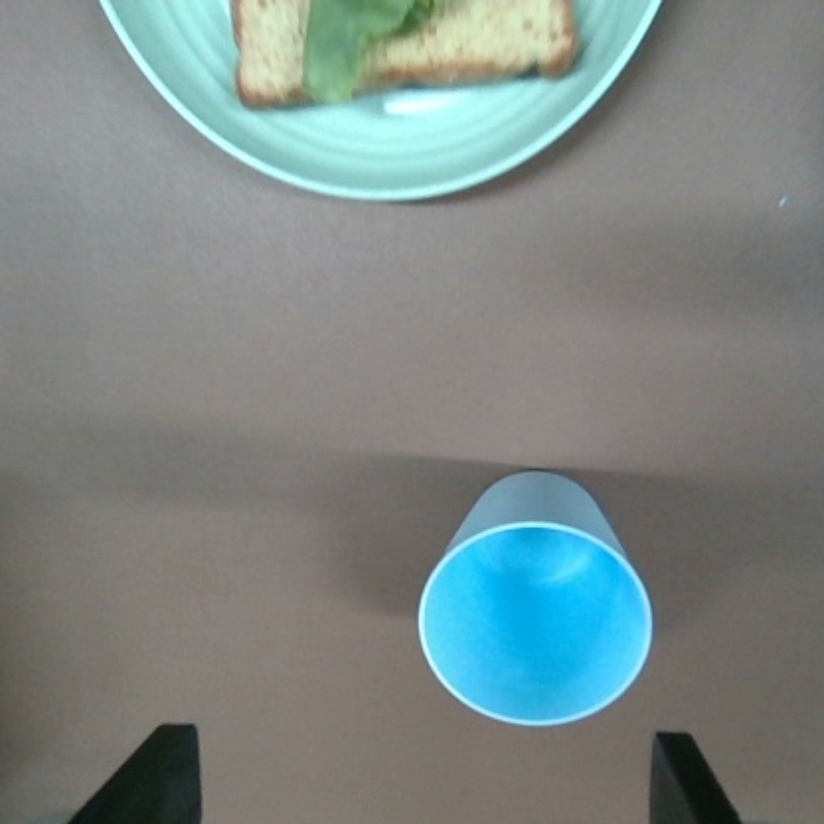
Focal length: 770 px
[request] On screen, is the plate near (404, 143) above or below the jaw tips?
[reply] Above.
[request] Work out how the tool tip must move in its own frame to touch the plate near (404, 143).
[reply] Left by 0.6 in; up by 6.9 in; forward by 5.0 in.
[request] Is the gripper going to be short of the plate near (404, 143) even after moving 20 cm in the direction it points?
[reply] No.
